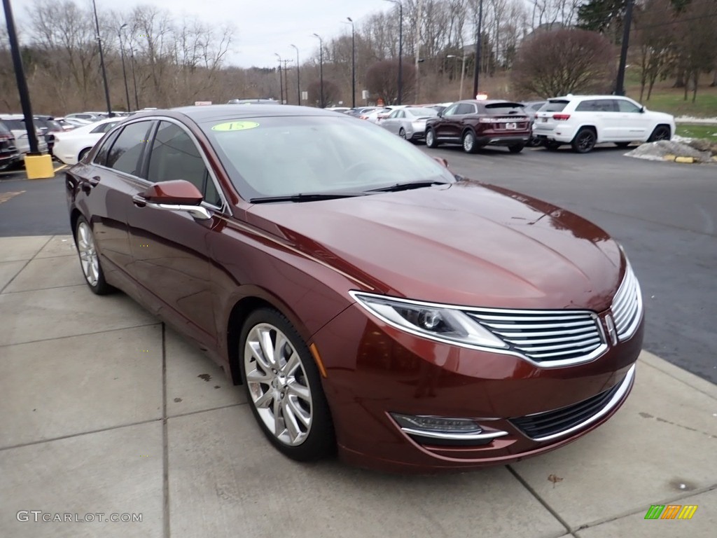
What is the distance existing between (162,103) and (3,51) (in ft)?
58.0

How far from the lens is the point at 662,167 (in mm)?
14141

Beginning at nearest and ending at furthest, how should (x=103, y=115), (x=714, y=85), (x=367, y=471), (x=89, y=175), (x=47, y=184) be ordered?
(x=367, y=471), (x=89, y=175), (x=47, y=184), (x=103, y=115), (x=714, y=85)

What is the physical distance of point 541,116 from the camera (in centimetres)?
1866

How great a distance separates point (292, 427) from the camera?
8.72 feet

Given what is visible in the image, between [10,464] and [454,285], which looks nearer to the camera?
[454,285]

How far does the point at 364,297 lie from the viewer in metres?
2.22

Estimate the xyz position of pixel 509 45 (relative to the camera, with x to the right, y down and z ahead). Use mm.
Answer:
(19892, -29491, 76625)

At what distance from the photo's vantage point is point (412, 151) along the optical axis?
409 cm

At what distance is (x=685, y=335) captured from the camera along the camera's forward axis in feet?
13.2

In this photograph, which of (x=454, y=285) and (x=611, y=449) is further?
(x=611, y=449)

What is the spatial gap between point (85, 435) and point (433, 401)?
196cm

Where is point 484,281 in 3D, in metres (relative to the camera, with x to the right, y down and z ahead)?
(0.48, 0.05, 2.24)

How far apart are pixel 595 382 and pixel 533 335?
0.38 m

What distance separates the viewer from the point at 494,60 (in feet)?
256

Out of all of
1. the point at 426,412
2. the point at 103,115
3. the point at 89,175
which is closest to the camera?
the point at 426,412

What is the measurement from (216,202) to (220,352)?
0.80 metres

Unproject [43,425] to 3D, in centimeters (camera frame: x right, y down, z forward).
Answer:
(-169, 84, 313)

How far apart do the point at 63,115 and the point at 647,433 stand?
72.9 meters

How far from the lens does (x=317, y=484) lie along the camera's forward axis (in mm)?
2588

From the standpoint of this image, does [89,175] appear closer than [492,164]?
Yes

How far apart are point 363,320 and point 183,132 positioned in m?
2.04

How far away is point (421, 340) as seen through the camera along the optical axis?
6.97 feet
